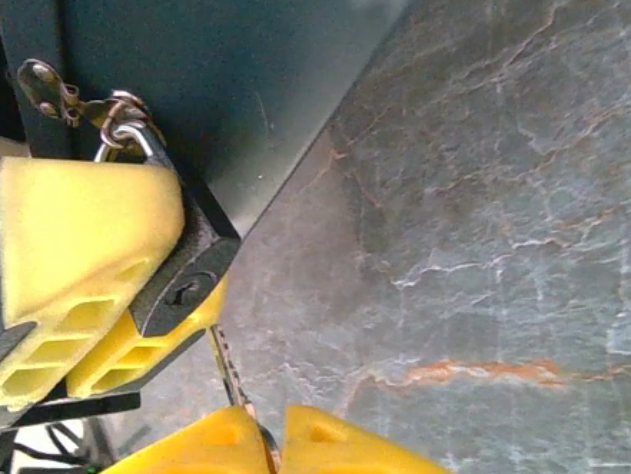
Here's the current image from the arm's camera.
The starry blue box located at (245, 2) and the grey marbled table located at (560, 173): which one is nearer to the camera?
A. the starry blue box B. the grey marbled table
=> A. the starry blue box
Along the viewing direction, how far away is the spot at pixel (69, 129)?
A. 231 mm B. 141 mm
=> B. 141 mm
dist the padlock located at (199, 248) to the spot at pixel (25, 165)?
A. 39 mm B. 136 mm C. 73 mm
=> A. 39 mm
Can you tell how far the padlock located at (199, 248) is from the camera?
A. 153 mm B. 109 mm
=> B. 109 mm
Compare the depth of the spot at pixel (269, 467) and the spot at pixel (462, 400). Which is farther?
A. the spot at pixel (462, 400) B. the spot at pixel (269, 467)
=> A. the spot at pixel (462, 400)
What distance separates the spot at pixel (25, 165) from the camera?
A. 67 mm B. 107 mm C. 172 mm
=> B. 107 mm
